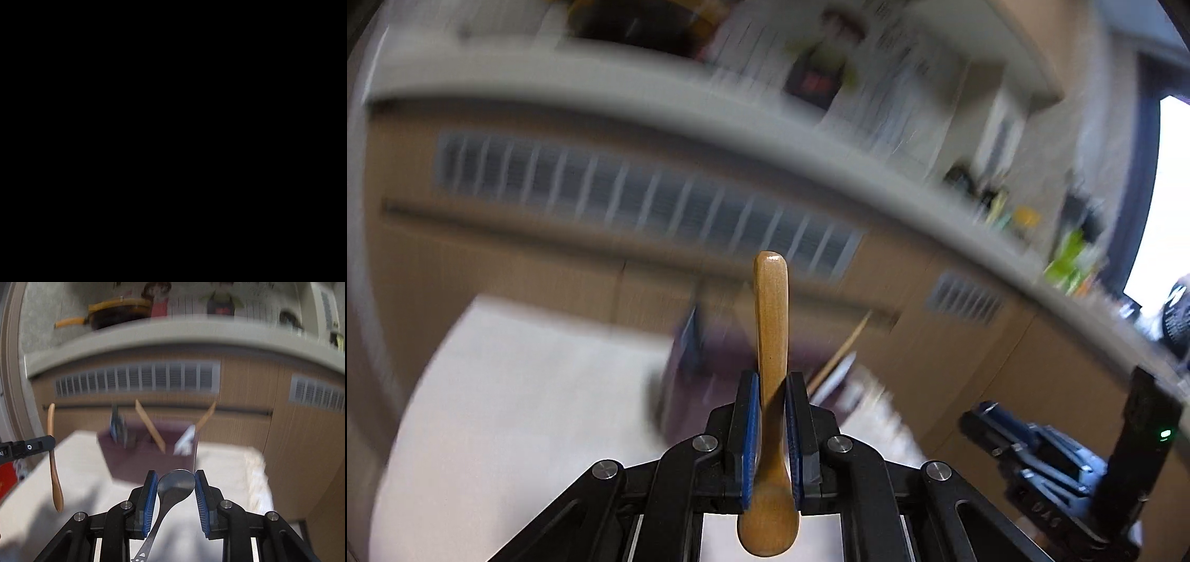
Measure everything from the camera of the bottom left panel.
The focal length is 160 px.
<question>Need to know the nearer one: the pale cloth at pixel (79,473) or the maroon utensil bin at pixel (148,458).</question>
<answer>The maroon utensil bin.</answer>
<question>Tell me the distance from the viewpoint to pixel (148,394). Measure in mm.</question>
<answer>Roughly 416 mm.</answer>
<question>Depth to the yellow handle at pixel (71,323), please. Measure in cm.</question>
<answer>Roughly 53.1 cm.</answer>
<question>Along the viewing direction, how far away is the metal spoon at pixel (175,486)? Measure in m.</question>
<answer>Roughly 0.114 m.</answer>
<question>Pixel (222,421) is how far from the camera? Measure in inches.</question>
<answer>Roughly 15.6 in.</answer>
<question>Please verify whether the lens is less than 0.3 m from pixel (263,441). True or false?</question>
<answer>False.</answer>
